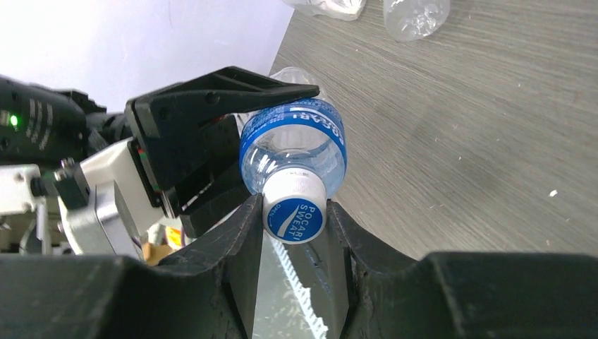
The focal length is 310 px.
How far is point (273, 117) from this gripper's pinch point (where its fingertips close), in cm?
5.8

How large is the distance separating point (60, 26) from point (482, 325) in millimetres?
770

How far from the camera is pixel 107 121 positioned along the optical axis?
9.28 inches

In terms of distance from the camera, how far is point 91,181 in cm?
16.5

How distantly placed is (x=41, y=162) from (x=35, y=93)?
44mm

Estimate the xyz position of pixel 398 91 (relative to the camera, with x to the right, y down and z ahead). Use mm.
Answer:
(120, -96, 372)

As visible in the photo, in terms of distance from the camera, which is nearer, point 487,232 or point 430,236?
point 487,232

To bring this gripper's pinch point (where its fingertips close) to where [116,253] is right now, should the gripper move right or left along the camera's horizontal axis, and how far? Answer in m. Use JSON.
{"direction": "left", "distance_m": 0.091}

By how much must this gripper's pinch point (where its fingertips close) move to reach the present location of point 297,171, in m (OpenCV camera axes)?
(0.002, -0.016, -0.006)

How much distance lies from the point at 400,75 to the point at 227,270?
0.356 meters

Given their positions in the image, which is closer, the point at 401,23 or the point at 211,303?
the point at 211,303

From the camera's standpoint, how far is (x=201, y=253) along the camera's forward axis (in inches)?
3.15

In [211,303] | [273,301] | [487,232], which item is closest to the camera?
[211,303]

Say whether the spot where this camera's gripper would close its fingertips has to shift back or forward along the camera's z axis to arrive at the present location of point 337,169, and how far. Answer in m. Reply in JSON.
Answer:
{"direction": "forward", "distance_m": 0.021}

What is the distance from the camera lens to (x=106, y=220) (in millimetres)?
148

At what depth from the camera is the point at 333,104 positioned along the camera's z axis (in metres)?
0.470

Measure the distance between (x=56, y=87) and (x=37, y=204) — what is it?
645 mm

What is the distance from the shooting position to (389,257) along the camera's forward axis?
0.077 meters

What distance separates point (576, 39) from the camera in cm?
23.3

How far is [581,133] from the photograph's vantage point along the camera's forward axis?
222 millimetres

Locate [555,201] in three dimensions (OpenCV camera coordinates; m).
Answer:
(0.192, 0.024, 0.228)

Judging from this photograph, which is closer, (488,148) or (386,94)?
(488,148)

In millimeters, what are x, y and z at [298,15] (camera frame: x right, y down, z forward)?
(-4, -315, 618)

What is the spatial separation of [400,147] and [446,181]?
7.1 cm

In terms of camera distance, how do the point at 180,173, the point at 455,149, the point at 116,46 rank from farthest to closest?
the point at 116,46
the point at 455,149
the point at 180,173

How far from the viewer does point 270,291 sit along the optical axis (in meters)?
0.542

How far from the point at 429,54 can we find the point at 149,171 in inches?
12.35
